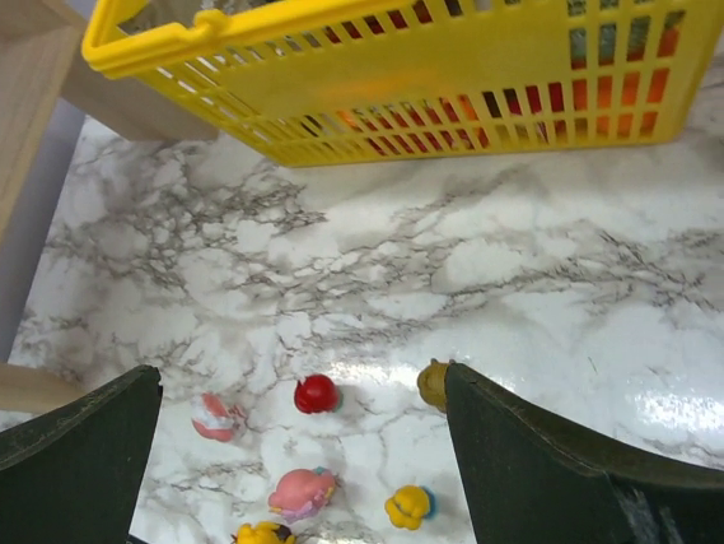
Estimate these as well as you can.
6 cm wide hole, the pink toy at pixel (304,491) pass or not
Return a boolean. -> true
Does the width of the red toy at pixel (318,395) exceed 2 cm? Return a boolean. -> true
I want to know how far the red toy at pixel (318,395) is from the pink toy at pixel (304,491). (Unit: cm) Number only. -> 7.9
